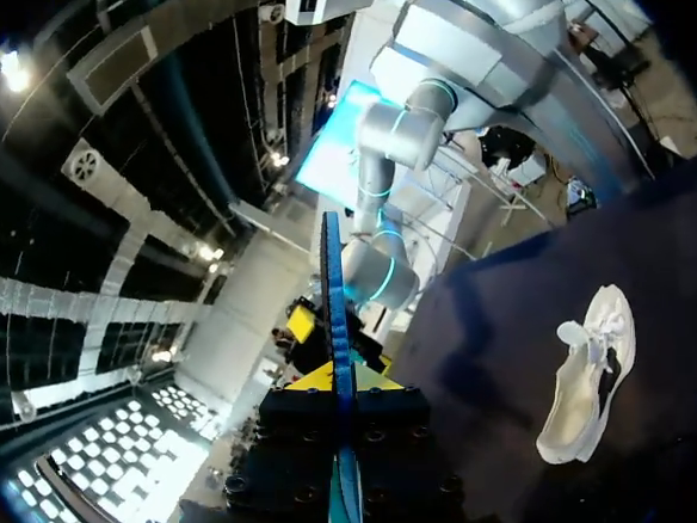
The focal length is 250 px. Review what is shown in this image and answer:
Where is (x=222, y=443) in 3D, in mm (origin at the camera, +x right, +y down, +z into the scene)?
(-3797, 5446, 5414)

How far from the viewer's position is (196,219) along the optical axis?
206.10 inches

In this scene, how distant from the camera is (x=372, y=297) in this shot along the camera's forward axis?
0.505 m

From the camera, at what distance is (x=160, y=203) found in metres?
3.882

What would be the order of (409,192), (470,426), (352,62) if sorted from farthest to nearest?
(409,192) > (352,62) > (470,426)

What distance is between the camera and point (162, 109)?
263.5 centimetres

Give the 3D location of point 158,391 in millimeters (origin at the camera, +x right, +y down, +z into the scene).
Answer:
(-5552, 3733, 5051)

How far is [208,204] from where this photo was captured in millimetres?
5355

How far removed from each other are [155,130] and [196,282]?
467.0 cm

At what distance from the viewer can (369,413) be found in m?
0.068

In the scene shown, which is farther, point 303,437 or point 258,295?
point 258,295

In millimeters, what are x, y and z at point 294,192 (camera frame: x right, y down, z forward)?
(-1551, -1966, 6936)

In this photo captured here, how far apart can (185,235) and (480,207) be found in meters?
5.963

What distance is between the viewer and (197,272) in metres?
6.275

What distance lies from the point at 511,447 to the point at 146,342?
7.450 m

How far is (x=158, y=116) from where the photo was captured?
2673 millimetres

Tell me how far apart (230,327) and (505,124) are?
25.080ft

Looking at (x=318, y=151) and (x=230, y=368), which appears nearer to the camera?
(x=318, y=151)

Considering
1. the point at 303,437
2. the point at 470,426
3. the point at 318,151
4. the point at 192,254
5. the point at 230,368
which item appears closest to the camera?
the point at 303,437

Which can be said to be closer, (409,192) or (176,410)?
(409,192)

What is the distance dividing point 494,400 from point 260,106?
19.660ft

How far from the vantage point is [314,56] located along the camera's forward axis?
4.082m

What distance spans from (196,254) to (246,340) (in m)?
2.840
